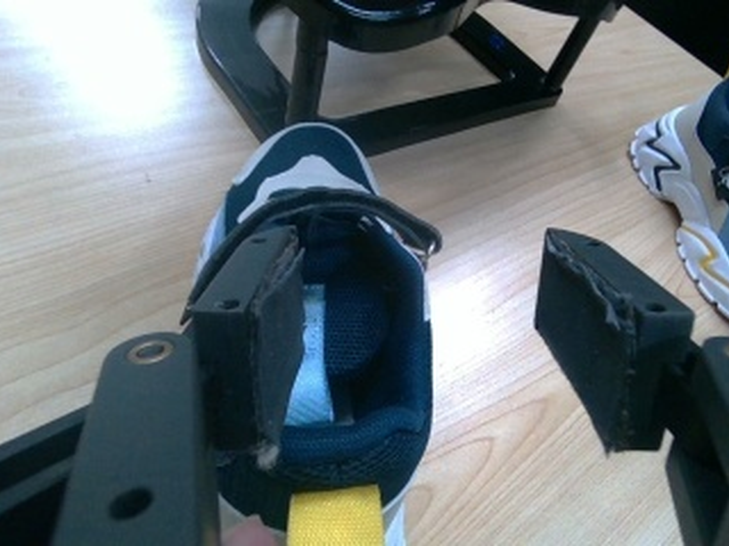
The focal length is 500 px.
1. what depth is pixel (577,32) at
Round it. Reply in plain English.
Measured from the camera, pixel (577,32) is 15 in away.
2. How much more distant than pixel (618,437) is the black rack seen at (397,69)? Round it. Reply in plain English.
The depth of the black rack seen at (397,69) exceeds that of pixel (618,437) by 12 in.
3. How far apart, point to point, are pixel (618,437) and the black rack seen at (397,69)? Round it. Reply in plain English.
The Euclidean distance from pixel (618,437) to the black rack seen at (397,69) measures 14 in.
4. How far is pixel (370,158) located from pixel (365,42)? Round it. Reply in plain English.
The Euclidean distance from pixel (370,158) to pixel (365,42) measures 4 in.
